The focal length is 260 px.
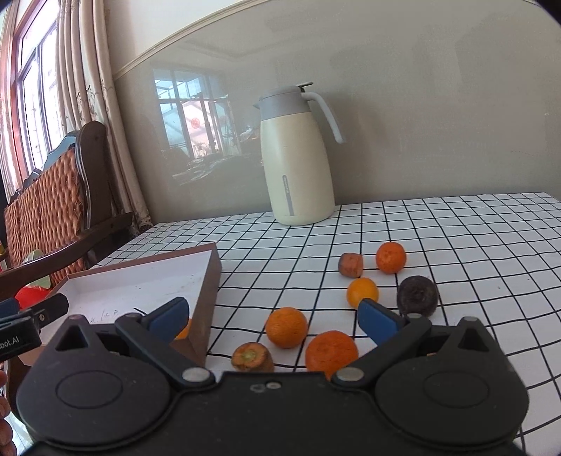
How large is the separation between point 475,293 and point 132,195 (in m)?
0.901

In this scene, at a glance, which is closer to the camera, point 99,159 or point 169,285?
point 169,285

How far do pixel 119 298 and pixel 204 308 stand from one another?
207 millimetres

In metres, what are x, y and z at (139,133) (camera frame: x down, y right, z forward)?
(-0.337, -0.435, 0.716)

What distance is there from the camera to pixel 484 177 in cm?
45.6

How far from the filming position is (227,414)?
0.044 m

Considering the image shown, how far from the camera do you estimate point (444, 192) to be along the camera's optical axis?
1.669 ft

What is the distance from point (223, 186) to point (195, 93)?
0.908 feet

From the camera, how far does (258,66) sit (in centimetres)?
53.3

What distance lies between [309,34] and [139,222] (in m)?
0.754

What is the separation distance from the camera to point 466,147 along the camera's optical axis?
1.472 ft

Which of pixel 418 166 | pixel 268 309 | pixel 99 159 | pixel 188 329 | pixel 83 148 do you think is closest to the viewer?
pixel 188 329

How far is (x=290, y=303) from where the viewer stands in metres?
0.299

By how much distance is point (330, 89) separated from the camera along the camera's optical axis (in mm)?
509

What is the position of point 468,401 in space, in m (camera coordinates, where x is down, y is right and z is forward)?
(0.037, 0.044, 0.038)

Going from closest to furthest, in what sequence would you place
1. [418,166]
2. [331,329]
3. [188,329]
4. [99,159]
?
[188,329] → [331,329] → [418,166] → [99,159]

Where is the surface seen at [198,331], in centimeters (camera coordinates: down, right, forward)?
(9.1, -7.4, 23.6)

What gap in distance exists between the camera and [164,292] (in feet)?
1.214

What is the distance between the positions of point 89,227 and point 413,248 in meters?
0.823

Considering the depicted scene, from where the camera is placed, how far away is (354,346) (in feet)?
0.591

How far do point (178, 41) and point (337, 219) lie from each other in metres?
0.657

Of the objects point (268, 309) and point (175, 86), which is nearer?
point (268, 309)

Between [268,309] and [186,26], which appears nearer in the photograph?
[268,309]
